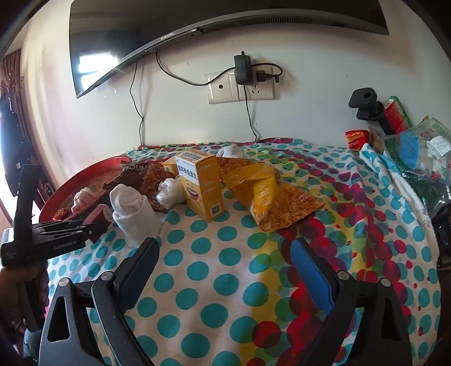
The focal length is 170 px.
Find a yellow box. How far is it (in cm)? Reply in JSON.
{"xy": [201, 186], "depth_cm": 19.9}
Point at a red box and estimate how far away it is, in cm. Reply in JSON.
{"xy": [98, 215], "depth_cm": 20.5}
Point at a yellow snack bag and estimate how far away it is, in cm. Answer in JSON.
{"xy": [265, 194], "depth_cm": 18.5}
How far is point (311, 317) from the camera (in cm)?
10.7
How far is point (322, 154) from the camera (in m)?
0.343
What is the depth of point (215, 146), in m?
0.466
